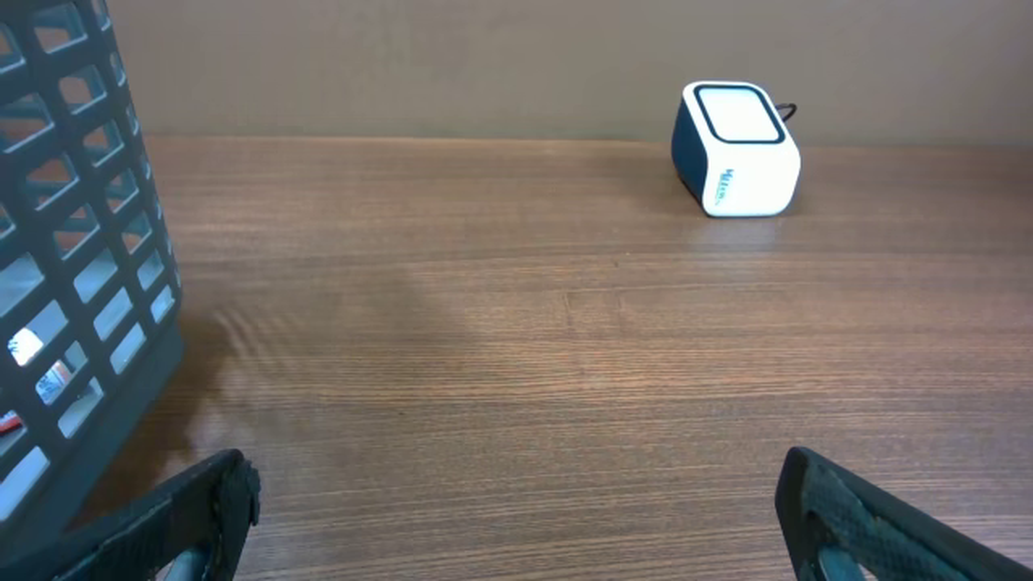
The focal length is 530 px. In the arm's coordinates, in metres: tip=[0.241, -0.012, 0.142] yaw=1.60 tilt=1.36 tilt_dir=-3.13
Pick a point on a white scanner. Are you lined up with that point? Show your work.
White scanner: pixel (733, 146)
Going straight down, the gripper lands: below the picture
Gap right in the picture ≈ 0.199 m
Gap up in the picture ≈ 0.392 m
Picture right, in the arm's axes = (cos(yaw), sin(yaw)) = (cos(1.60), sin(1.60)) = (-0.029, 1.000)
Picture up, in the arm's axes = (-sin(yaw), cos(yaw)) = (-1.000, -0.029)
Move = gap right · picture right + gap up · picture up = 0.199 · (-0.029, 1.000) + 0.392 · (-1.000, -0.029) = (-0.398, 0.188) m
New position = tip + move = (0.241, -0.012) + (-0.398, 0.188) = (-0.157, 0.176) m
Length of the move = √((-0.398)² + 0.188²) = 0.440 m
Lined up (within 0.02 m)? 0.440 ≥ 0.02, so no
